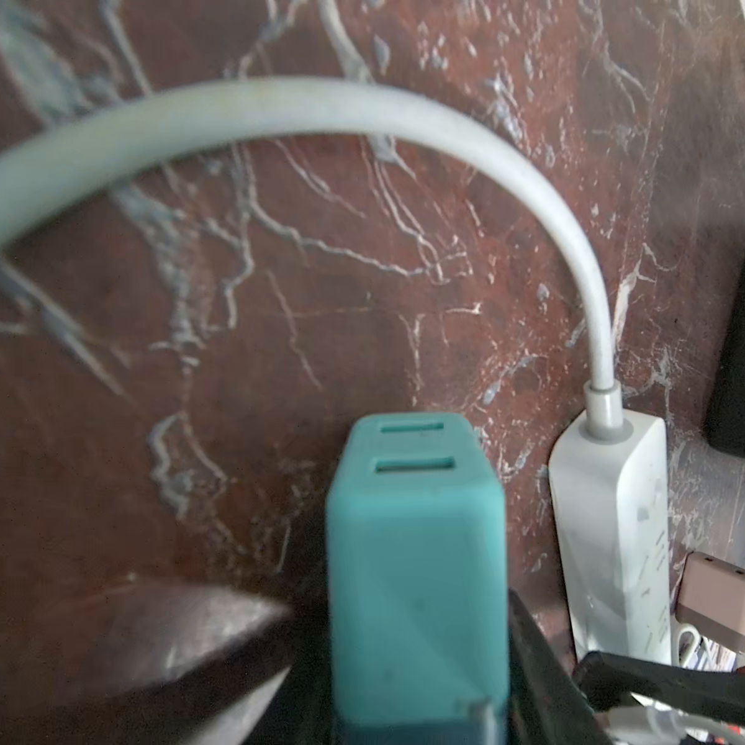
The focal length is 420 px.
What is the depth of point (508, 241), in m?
0.12
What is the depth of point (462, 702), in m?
0.06
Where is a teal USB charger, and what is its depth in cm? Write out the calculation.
Position in the image: (417, 500)
Opposite edges: (328, 581), (506, 576)
Size in the image = sqrt((506 - 328)^2 + (581 - 576)^2) = 178 px
Physical size: about 2.5 cm
Depth = focal length * physical size / size in the image = 420 * 2.5 / 178 = 5.9 cm
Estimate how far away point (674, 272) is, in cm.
19.9
